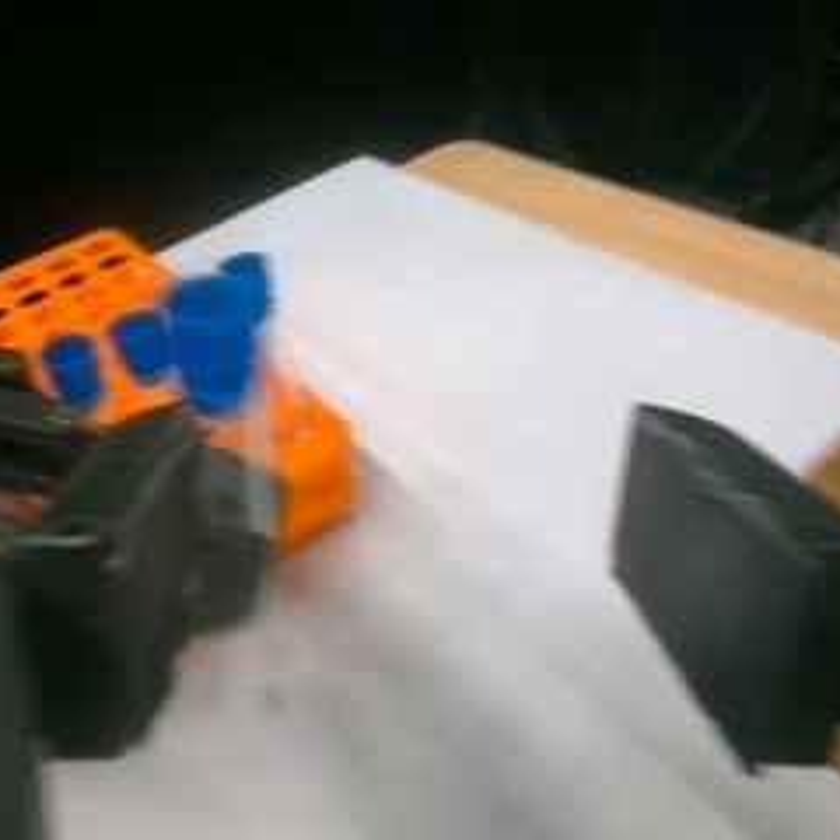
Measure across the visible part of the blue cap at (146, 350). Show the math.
Physical size ≈ 2.1 cm
Edge pixels: (130, 312), (159, 379)
Apparent size = √((159 − 130)² + (379 − 312)²) = 73 px
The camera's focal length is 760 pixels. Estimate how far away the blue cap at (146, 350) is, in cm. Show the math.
Distance = focal length × physical size ÷ apparent size = 760 × 2.1 ÷ 73 = 21.9 cm
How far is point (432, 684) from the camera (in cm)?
24.9
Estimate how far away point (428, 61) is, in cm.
145.8
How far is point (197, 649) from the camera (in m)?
0.273
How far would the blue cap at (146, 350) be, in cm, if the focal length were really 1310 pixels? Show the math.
Distance = focal length × physical size ÷ apparent size = 1310 × 2.1 ÷ 73 = 37.7 cm
